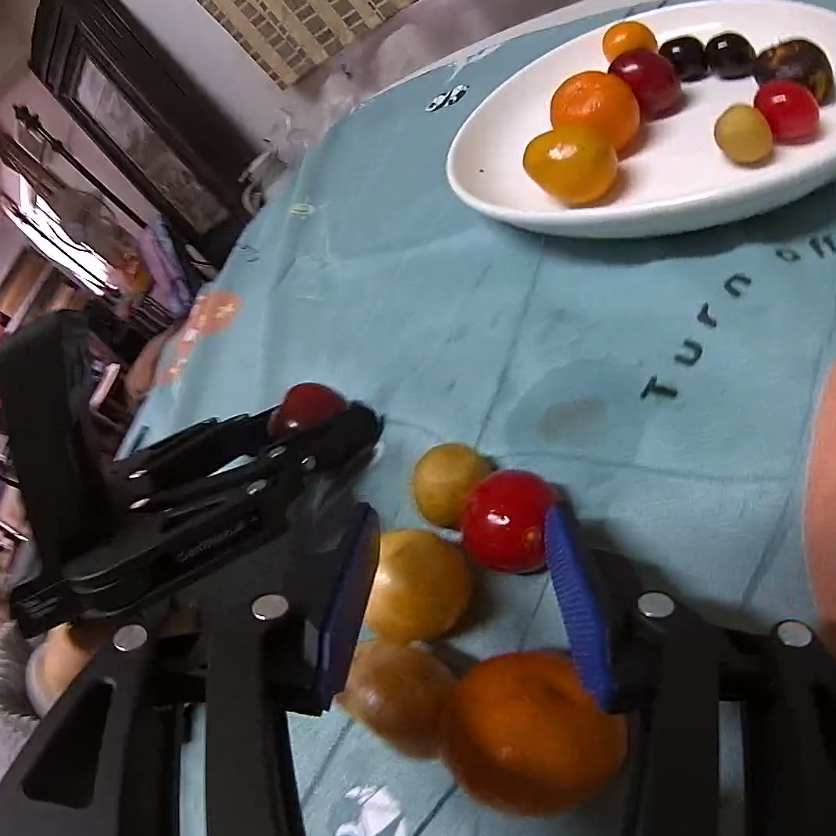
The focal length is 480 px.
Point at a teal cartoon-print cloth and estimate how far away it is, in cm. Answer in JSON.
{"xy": [827, 410], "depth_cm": 10.3}
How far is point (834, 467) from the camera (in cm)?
9.5
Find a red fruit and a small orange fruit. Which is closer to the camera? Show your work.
Red fruit: pixel (506, 509), depth ≈ 12.8 cm
Small orange fruit: pixel (597, 99), depth ≈ 19.1 cm
Compare the depths: 12.8 < 19.1
Closer to the camera: red fruit
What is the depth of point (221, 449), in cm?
21.3
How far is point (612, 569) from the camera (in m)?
0.09
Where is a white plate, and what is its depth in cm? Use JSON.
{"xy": [688, 177], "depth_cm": 18.1}
